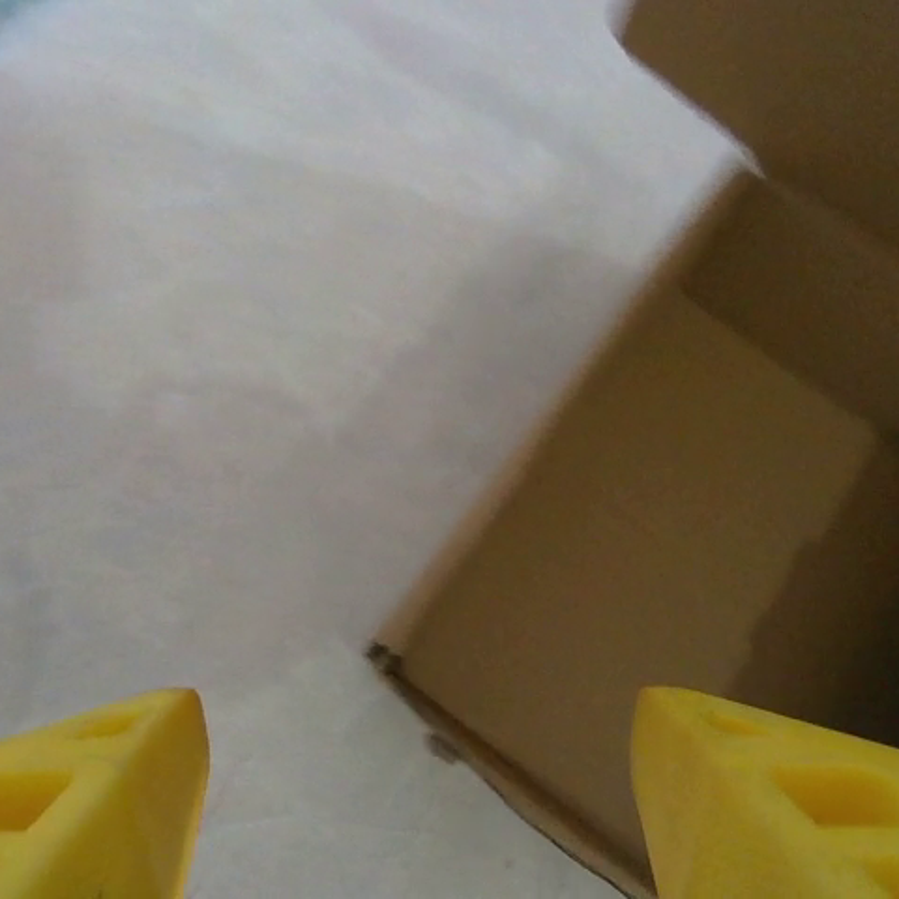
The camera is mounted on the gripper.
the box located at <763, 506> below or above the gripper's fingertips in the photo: Above.
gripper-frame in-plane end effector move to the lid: Right: 0.088 m and up: 0.071 m.
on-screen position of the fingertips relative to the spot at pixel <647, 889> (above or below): Above.
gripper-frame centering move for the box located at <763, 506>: Right: 0.101 m and down: 0.034 m.
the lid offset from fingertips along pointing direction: 0.086 m.
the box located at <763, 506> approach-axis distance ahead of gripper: 0.115 m.
